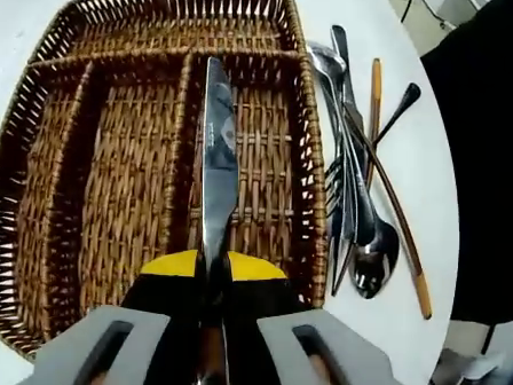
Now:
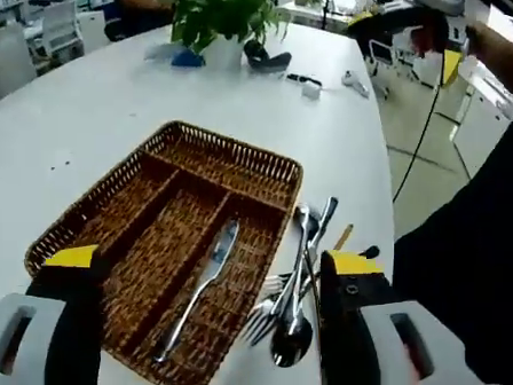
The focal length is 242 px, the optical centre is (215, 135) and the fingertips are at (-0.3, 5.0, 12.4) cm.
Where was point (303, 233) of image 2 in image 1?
[327, 83]
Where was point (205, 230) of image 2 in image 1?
[177, 137]
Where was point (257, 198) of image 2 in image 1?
[233, 50]
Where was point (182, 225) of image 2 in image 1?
[136, 145]
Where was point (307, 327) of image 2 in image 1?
[390, 235]
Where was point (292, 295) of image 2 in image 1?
[357, 195]
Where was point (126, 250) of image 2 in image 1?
[78, 233]
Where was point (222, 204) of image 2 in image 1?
[184, 82]
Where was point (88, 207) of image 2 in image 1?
[4, 189]
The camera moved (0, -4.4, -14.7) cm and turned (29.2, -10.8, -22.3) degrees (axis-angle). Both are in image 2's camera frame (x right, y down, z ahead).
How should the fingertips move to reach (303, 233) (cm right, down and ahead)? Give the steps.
In image 1: (327, 83)
Lens distortion: noticeable, but triangulation still works here
Without the rotation = (327, 83) rotated by (-29.2, 10.8, 22.3) degrees = (387, 276)
Shift in x = 387 - 303 = 84 px
Pixels from centre = 387 - 215 = 172 px
Depth = (focal length × move right - pixels from centre × move ahead) / shift = (242 × 0 - 172 × (-14.7)) / 84 = (0 - (-2528.4)) / 84 = 2528.4 / 84 = 30.1 cm
Right of the camera ≈ 12.1 cm
Down from the camera ≈ 13.5 cm
Offset = (right, down, depth) - fingertips = (12.1, 13.5, 30.1) - (-0.3, 5.0, 12.4) = (12.4, 8.5, 17.7) cm
Between the fingers? no
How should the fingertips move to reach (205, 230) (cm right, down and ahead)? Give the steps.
In image 1: (177, 137)
Lens distortion: too large to triangulate
Depth by eye ≈ 27.3 cm
Right of the camera ≈ -1.2 cm
Down from the camera ≈ 11.3 cm
Offset = (right, down, depth) - fingertips = (-1.2, 11.3, 27.3) - (-0.3, 5.0, 12.4) = (-0.9, 6.3, 14.9) cm
Between the fingers? no
